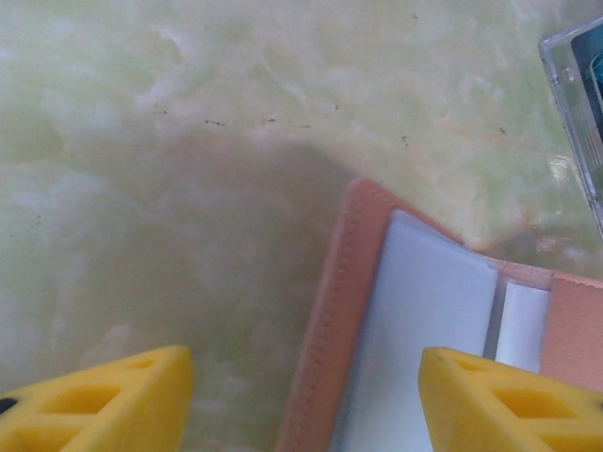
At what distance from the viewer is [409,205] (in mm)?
131

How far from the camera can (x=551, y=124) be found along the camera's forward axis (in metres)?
0.169

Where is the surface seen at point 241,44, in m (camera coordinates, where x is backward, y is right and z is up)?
(-0.108, -0.018, 0.053)

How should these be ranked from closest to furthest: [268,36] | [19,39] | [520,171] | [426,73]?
[19,39], [268,36], [426,73], [520,171]

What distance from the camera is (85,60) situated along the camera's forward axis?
0.299ft

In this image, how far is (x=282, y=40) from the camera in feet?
0.374

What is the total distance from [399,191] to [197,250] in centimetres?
7.2

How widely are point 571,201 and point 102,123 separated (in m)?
0.195

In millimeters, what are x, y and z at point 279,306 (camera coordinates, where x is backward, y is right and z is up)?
(-110, -7, -24)

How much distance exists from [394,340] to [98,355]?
79 millimetres

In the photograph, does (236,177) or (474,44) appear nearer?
(236,177)

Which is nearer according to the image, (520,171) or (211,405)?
(211,405)

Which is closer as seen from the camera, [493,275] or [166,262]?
[166,262]

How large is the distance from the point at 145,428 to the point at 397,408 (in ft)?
0.235

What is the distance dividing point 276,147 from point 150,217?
0.136ft

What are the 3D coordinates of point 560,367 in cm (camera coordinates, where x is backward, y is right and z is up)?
(-12.3, 8.7, -4.8)

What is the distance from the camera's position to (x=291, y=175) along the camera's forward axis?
11.3 cm

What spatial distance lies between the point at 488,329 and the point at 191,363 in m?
0.099

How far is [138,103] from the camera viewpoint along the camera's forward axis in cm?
9.6

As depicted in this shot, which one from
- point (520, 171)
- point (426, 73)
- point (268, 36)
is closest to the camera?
point (268, 36)

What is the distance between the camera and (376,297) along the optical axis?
106mm

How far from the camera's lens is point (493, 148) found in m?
0.152

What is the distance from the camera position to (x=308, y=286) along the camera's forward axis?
11.4cm
